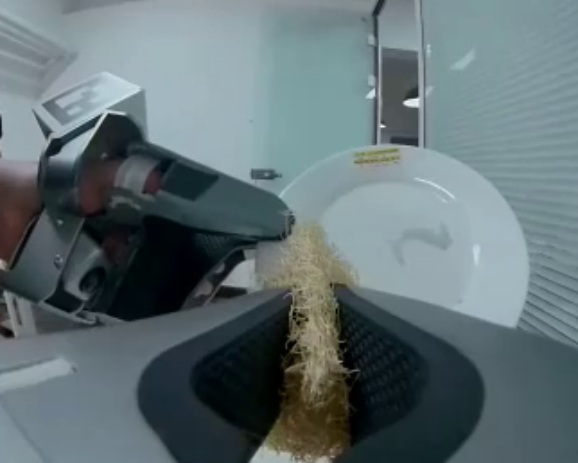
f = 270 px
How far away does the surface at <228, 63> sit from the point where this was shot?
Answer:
~1805 mm
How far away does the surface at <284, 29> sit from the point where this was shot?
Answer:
~1700 mm
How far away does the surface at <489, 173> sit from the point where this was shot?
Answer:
~589 mm
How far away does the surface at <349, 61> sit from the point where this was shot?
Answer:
~1727 mm
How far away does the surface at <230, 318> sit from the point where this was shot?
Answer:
~88 mm
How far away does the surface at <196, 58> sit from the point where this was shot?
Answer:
~1816 mm
